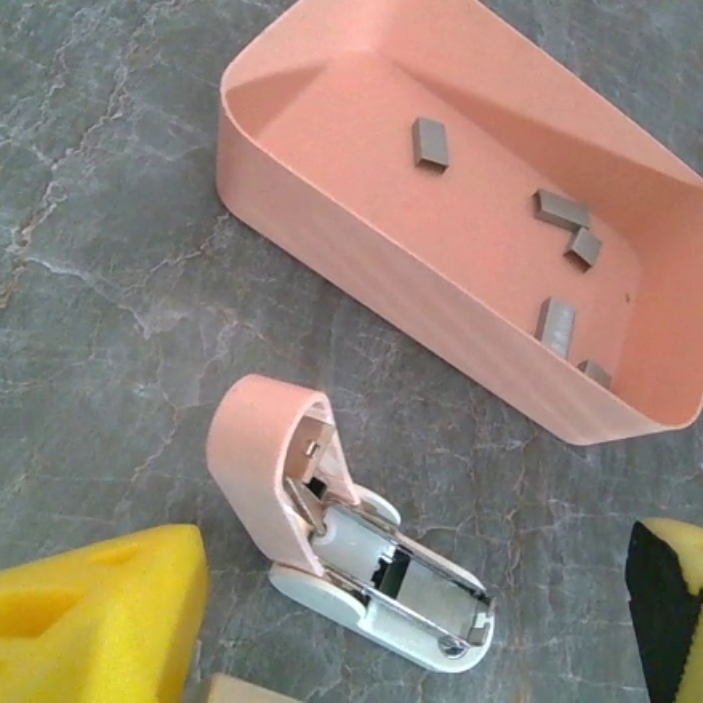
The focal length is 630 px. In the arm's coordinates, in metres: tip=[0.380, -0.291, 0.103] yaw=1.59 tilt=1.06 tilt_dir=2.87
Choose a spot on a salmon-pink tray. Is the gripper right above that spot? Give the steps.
Salmon-pink tray: pixel (383, 265)
Where the gripper would land: (265, 611)
Gap right in the picture ≈ 0.016 m
Gap up in the picture ≈ 0.092 m
Picture right, in the arm's axes = (cos(yaw), sin(yaw)) = (cos(1.59), sin(1.59)) = (-0.019, 1.000)
Picture up, in the arm's axes = (-sin(yaw), cos(yaw)) = (-1.000, -0.019)
Move = gap right × picture right + gap up × picture up = 0.016 × (-0.019, 1.000) + 0.092 × (-1.000, -0.019) = (-0.092, 0.014) m
Goal = tip + move = (0.380, -0.291) + (-0.092, 0.014) = (0.288, -0.277) m
Length of the move = √((-0.092)² + 0.014²) = 0.093 m
Lined up (within 0.02 m)? 0.093 ≥ 0.02, so no
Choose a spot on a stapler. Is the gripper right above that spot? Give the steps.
Stapler: pixel (332, 521)
Where the gripper would land: (265, 611)
Gap right in the picture ≈ 0.009 m
Gap up in the picture ≈ 0.019 m
Picture right, in the arm's axes = (cos(yaw), sin(yaw)) = (cos(1.59), sin(1.59)) = (-0.019, 1.000)
Picture up, in the arm's axes = (-sin(yaw), cos(yaw)) = (-1.000, -0.019)
Move = gap right × picture right + gap up × picture up = 0.009 × (-0.019, 1.000) + 0.019 × (-1.000, -0.019) = (-0.019, 0.009) m
Goal = tip + move = (0.380, -0.291) + (-0.019, 0.009) = (0.361, -0.282) m
Length of the move = √((-0.019)² + 0.009²) = 0.021 m
Lined up (within 0.02 m)? 0.021 ≥ 0.02, so no
